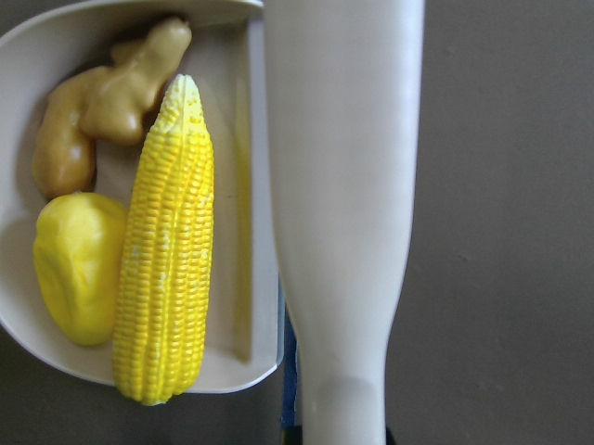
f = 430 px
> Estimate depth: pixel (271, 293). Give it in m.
Estimated at 0.289 m.
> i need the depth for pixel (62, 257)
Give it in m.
Around 0.238 m.
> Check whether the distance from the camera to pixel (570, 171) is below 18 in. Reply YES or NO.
YES
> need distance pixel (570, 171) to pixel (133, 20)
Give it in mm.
Best guess: 273 mm.
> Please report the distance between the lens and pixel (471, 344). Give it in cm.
Pixel (471, 344) sits about 28.6 cm away.
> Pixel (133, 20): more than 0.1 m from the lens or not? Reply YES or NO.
YES
